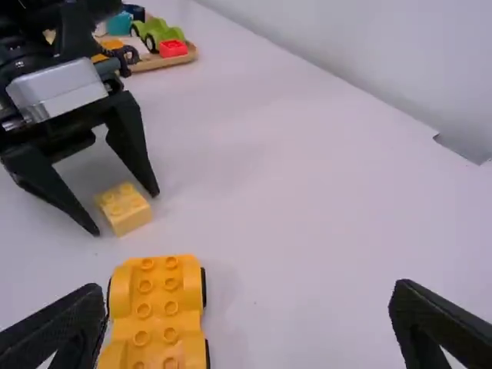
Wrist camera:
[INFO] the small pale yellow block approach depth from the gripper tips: 5 inches
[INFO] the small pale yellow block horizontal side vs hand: Left
